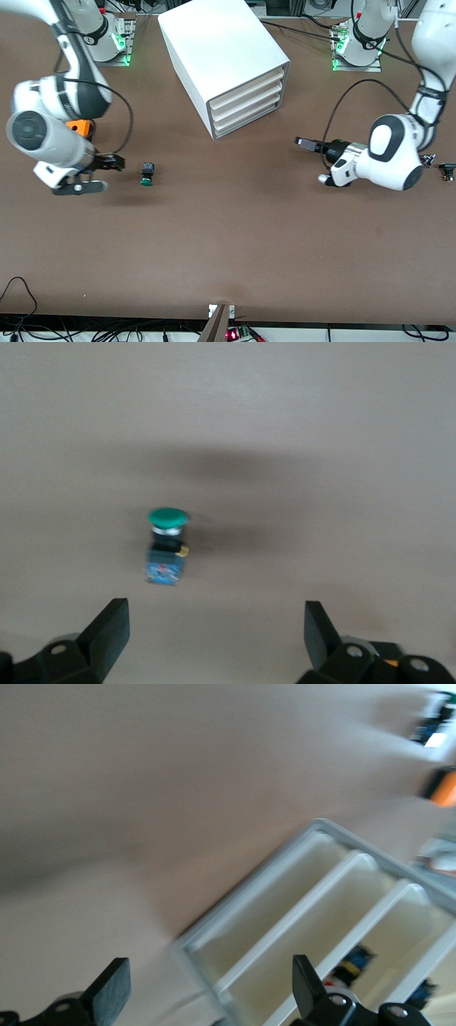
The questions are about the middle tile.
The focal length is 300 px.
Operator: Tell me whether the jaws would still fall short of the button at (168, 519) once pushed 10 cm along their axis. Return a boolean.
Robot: true
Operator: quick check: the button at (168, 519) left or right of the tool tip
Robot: left
